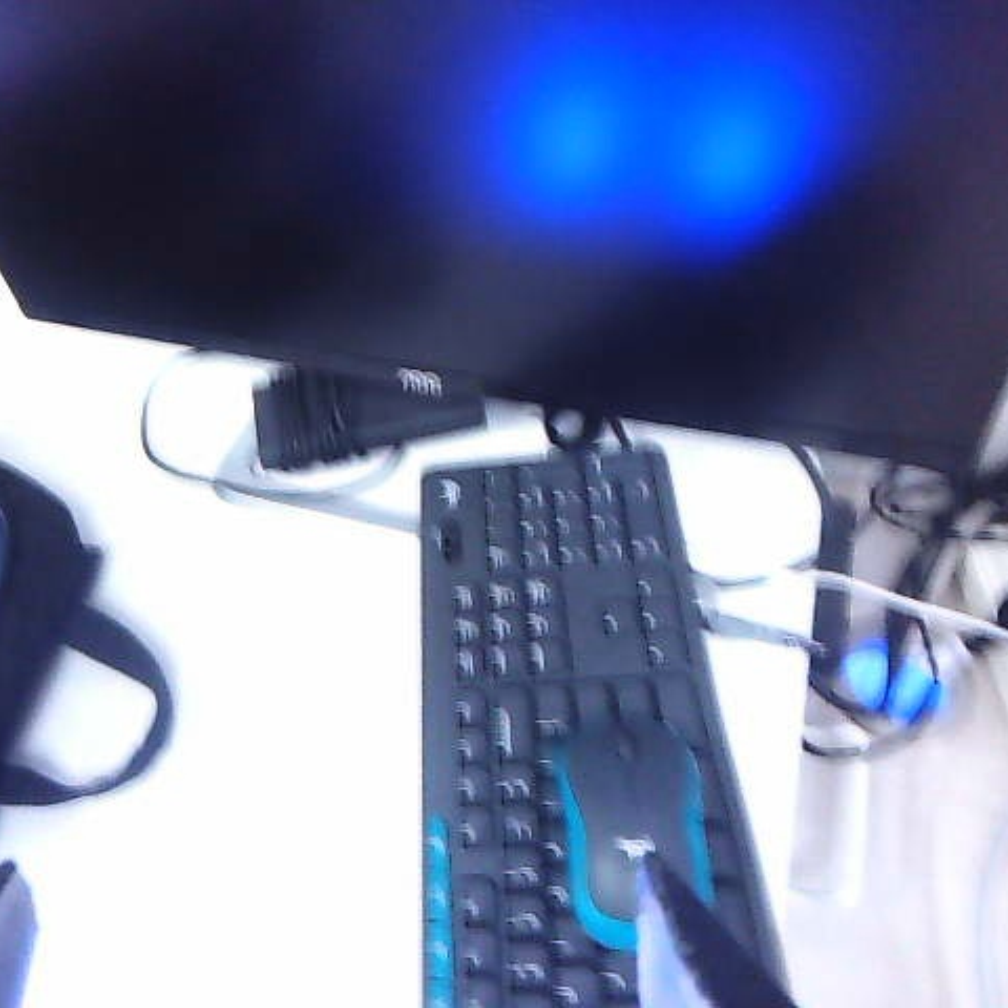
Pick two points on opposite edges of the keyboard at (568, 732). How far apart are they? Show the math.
True size ≈ 13.9 cm
Endpoints: (424, 749), (716, 716)
Size in pixels = √((716 - 424)² + (749 - 716)²) = 294 px
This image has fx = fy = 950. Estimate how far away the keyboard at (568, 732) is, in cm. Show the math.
Distance from the camera = focal length × true size / size in pixels = 950 × 13.9 / 294 = 44.9 cm
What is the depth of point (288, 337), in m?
0.532
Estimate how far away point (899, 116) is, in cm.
32.0
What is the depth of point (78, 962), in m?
0.443
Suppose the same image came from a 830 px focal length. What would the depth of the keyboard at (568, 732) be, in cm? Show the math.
Distance from the camera = focal length × true size / size in pixels = 830 × 13.9 / 294 = 39.2 cm
